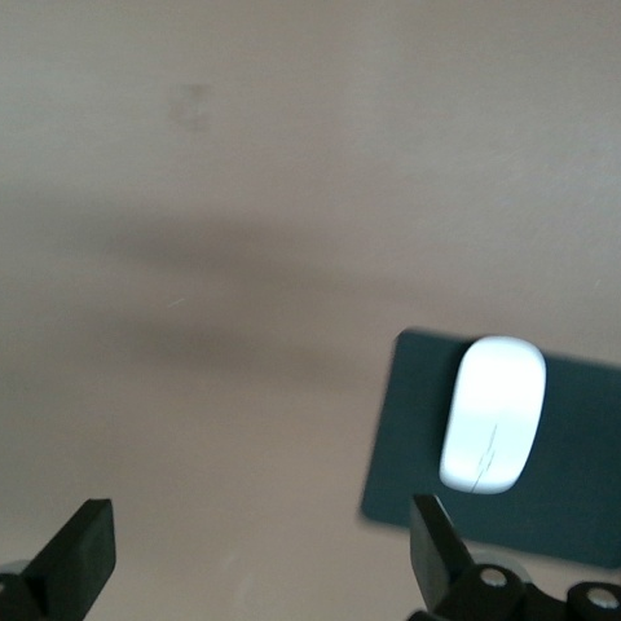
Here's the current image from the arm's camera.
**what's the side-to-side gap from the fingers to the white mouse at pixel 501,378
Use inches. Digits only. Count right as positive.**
5.8

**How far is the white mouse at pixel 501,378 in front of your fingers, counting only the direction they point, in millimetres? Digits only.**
174

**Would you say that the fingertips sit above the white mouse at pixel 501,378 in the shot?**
no

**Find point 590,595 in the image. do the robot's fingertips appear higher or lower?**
higher

